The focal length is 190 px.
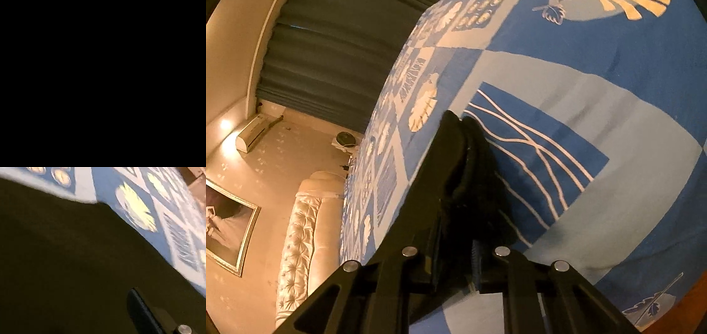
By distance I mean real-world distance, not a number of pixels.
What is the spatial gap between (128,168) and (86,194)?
0.981 feet

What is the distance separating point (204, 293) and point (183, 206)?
0.452m

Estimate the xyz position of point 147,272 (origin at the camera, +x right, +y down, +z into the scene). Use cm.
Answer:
(6.8, 3.4, 29.1)

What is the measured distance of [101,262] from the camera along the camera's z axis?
232 mm

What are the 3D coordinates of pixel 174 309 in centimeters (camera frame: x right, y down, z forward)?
(12.5, 9.9, 30.3)

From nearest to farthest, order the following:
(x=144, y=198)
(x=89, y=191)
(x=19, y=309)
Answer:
1. (x=19, y=309)
2. (x=89, y=191)
3. (x=144, y=198)

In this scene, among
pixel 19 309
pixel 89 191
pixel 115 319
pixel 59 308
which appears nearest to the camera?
pixel 19 309

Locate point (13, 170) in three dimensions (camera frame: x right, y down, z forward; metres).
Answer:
(-0.114, -0.106, 0.217)

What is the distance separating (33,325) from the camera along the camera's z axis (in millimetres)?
143

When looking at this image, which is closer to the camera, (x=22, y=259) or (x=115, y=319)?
(x=22, y=259)

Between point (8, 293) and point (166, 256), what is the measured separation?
0.346 meters

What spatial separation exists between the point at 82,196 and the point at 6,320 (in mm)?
221

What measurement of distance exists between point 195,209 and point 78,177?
3.256ft

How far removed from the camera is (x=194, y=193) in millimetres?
2307

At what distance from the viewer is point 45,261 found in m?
0.179

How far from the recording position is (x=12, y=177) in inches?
8.32

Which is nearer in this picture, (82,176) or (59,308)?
(59,308)

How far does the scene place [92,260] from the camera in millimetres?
222

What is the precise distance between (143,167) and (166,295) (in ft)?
1.784

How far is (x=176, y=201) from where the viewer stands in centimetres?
75.6

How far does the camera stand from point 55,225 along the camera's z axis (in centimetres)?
20.7

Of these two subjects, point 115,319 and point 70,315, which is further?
point 115,319

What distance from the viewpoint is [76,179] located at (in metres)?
0.309
